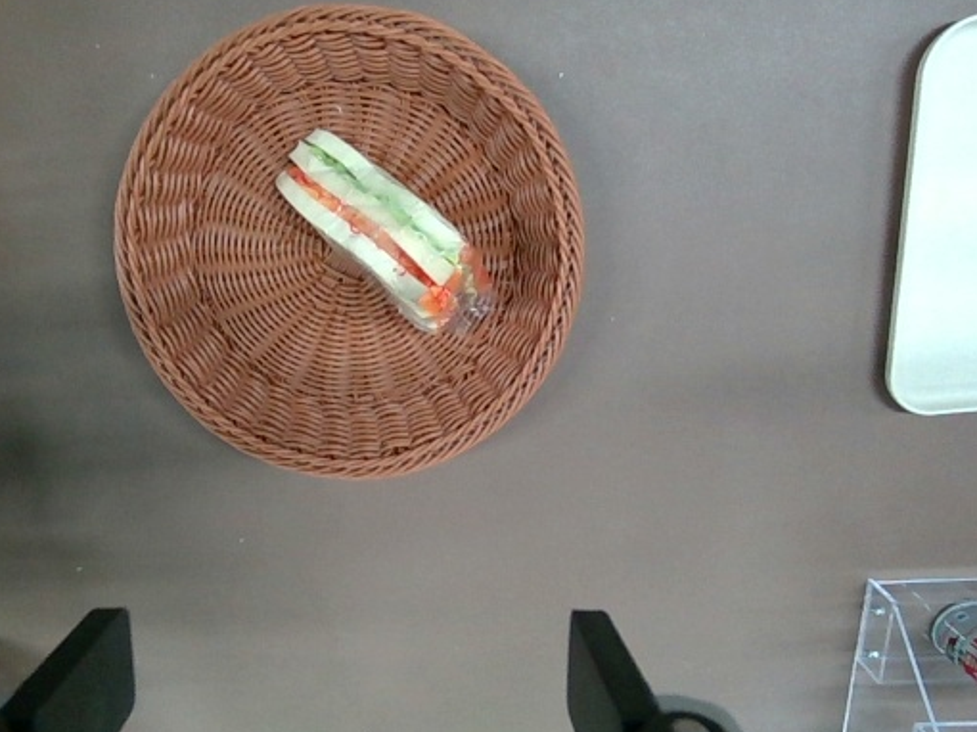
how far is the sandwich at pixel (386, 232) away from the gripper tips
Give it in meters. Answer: About 0.281 meters
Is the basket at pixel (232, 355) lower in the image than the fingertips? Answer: No
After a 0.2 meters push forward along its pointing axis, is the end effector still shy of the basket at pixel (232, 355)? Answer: Yes
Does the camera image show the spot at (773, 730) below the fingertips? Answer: Yes
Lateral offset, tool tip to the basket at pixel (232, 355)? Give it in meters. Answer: Left 0.112 meters
